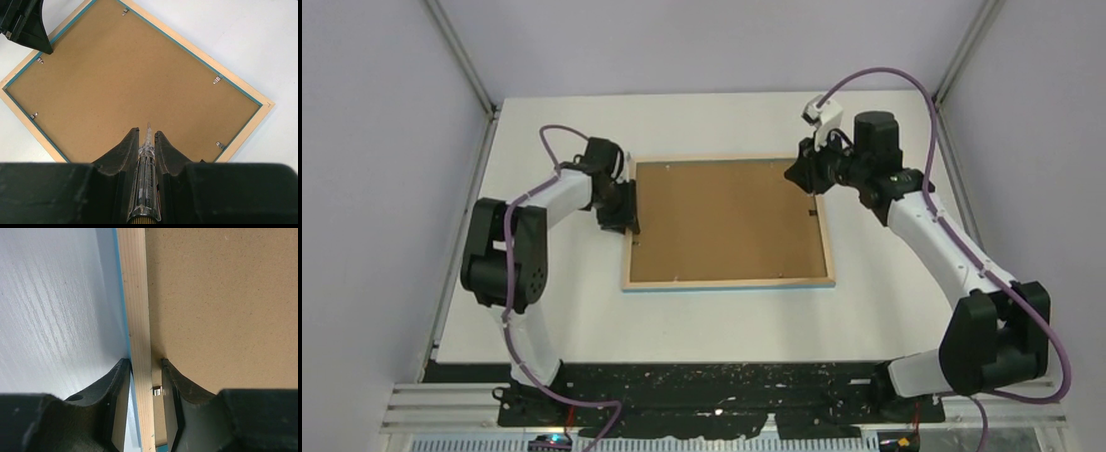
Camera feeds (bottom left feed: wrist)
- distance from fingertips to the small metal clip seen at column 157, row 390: 0.032 m
